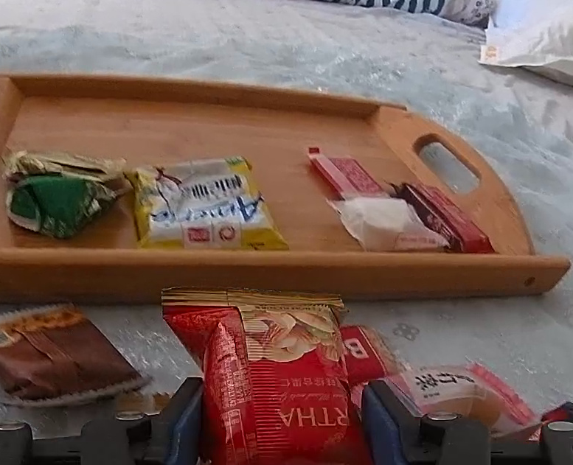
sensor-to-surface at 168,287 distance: 24.0 cm
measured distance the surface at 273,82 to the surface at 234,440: 47.4 cm
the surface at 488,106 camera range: 54.6 cm
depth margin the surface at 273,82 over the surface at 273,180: 19.3 cm
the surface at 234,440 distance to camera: 12.5 cm
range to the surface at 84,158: 31.8 cm
